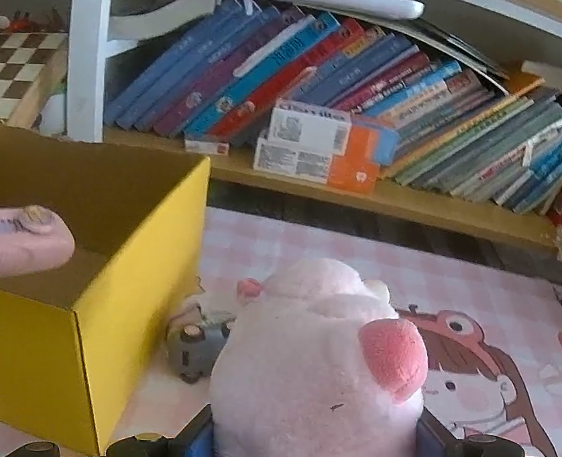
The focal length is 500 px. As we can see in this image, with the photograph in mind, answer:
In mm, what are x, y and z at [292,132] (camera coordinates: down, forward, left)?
(-110, 565, -12)

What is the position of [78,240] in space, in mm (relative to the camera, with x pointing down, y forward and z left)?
(7, 456, 195)

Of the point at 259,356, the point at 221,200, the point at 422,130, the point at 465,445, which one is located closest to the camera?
the point at 465,445

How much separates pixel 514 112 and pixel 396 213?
0.679 ft

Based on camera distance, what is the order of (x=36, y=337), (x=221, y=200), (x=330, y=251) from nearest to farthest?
(x=36, y=337)
(x=330, y=251)
(x=221, y=200)

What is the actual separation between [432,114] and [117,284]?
469 mm

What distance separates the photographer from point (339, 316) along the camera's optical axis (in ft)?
0.399

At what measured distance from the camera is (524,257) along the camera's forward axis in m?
0.708

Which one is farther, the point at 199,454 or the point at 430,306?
the point at 430,306

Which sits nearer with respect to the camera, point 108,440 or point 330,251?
point 108,440

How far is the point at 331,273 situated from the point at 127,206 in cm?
32.8

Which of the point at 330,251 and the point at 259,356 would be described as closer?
the point at 259,356

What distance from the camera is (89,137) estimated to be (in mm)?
558

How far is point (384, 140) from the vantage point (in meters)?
0.559

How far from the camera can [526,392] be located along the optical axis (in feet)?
1.269

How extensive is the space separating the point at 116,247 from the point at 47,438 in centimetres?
21.0

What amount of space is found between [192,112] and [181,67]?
0.060m

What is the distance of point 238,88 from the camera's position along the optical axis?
1.985 ft

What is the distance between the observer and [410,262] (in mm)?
549

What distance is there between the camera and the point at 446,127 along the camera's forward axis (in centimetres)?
59.8

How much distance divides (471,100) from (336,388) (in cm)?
56.8

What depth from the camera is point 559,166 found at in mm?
600

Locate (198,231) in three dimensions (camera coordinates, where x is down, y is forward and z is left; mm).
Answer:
(2, 423, 70)
